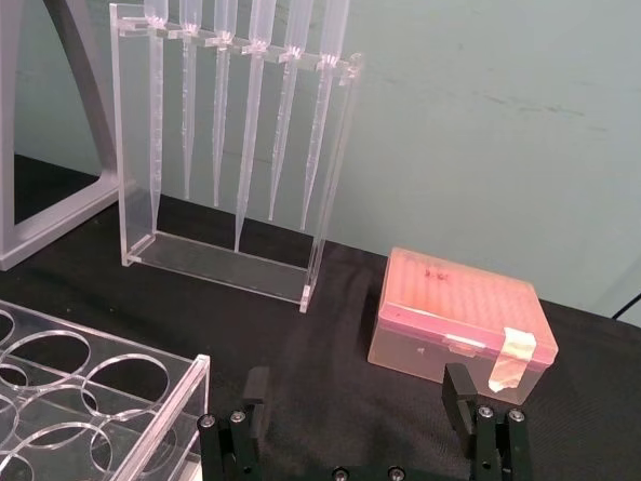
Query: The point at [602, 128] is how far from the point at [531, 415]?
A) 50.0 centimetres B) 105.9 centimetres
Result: A) 50.0 centimetres
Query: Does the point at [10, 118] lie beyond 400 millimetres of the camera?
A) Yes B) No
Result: B) No
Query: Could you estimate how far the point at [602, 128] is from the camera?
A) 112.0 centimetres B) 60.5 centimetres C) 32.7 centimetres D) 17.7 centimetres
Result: B) 60.5 centimetres
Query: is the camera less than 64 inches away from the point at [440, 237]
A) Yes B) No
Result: A) Yes
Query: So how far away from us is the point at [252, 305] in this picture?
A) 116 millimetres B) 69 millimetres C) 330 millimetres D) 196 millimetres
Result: C) 330 millimetres
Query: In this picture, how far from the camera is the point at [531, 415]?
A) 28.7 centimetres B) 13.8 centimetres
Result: A) 28.7 centimetres
